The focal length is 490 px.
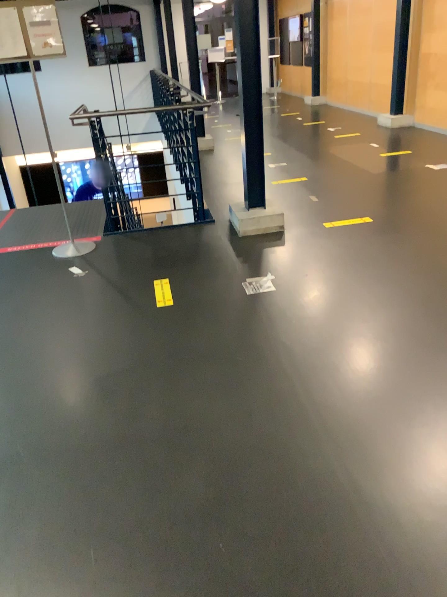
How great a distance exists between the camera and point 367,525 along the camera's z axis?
1552mm

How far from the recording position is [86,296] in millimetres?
3215

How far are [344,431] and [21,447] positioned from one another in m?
1.30

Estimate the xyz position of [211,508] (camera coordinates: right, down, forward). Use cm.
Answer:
(-4, 72, 165)

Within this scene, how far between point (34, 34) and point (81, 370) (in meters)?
2.46

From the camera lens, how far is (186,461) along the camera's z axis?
1.85 meters

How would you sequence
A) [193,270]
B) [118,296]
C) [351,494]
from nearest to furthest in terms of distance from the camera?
[351,494], [118,296], [193,270]

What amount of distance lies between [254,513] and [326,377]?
0.80m

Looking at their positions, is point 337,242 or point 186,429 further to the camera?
point 337,242

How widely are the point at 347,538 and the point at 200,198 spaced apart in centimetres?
341

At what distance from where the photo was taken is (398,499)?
1630mm

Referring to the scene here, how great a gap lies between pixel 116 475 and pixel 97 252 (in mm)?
2444

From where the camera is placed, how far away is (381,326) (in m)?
2.59

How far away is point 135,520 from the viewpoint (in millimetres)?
1634

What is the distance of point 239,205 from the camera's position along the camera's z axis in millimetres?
4598

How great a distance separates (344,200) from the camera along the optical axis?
15.3 ft

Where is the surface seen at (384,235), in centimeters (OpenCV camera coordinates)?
(124, -43, 377)

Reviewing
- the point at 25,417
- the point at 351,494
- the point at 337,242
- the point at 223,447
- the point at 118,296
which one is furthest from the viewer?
the point at 337,242

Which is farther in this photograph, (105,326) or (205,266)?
(205,266)

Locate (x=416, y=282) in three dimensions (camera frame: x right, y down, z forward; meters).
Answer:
(1.19, -0.06, 3.02)

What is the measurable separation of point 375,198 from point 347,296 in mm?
2034

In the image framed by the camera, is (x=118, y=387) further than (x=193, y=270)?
No

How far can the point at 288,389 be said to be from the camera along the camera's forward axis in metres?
2.19
